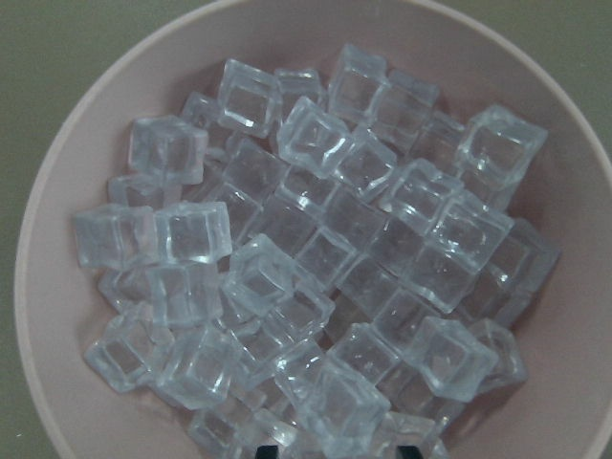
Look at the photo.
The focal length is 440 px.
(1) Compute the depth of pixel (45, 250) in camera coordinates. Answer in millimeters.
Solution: About 153 mm from the camera.
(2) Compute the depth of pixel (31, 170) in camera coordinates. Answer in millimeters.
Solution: About 248 mm from the camera.
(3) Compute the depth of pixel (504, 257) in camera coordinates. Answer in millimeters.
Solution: About 172 mm from the camera.
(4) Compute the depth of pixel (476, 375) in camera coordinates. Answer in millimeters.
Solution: About 164 mm from the camera.
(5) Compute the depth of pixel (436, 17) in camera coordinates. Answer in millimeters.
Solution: About 163 mm from the camera.
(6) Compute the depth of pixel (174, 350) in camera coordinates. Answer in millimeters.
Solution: About 163 mm from the camera.
